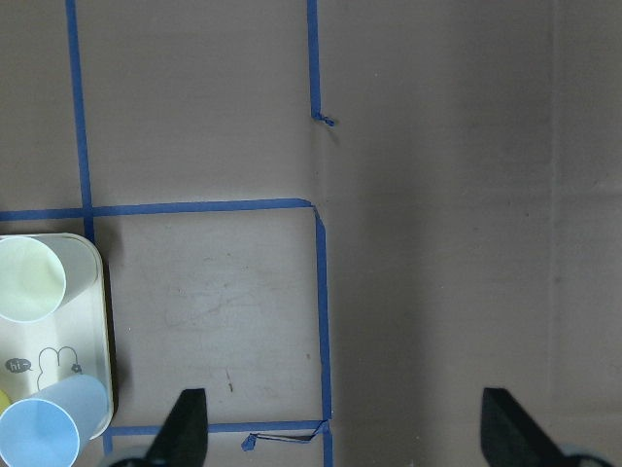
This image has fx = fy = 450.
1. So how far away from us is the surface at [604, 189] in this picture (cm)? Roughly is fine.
The surface at [604, 189] is at a depth of 46 centimetres.
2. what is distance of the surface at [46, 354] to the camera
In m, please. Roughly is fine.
The depth of the surface at [46, 354] is 0.48 metres.
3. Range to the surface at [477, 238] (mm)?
In camera coordinates, the surface at [477, 238] has a depth of 465 millimetres.
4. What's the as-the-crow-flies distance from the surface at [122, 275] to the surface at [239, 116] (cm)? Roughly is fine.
distance from the surface at [122, 275] to the surface at [239, 116] is roughly 21 centimetres
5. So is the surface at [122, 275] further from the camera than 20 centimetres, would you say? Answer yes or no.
Yes.
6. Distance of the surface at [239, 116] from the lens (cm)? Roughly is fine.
In camera coordinates, the surface at [239, 116] has a depth of 46 centimetres.
